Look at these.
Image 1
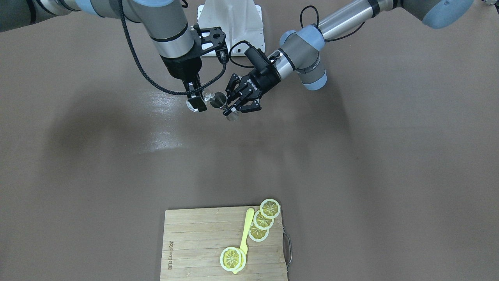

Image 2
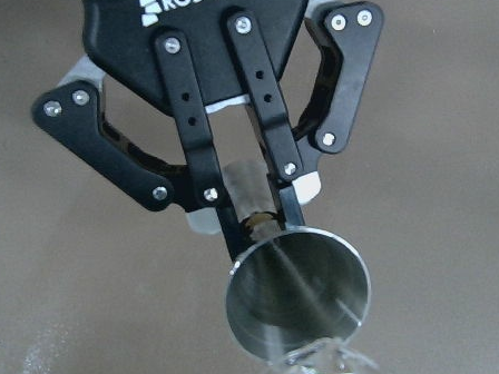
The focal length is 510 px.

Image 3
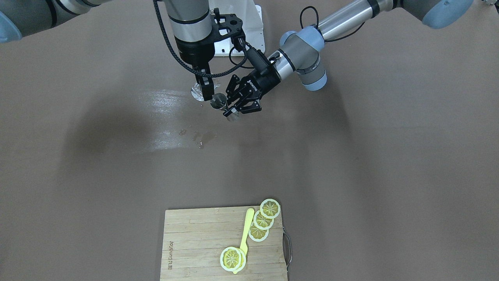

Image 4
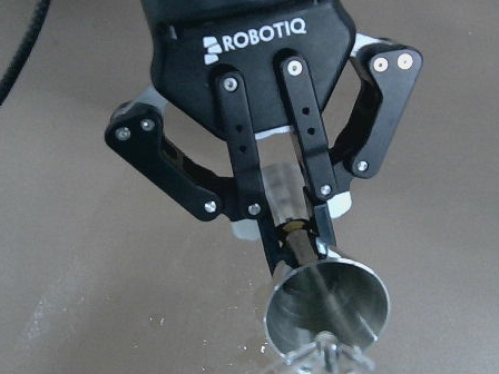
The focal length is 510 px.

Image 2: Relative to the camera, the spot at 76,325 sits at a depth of 13.7 inches.
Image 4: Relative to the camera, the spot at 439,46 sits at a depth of 15.1 inches.
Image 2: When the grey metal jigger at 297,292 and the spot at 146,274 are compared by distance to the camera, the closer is the grey metal jigger at 297,292.
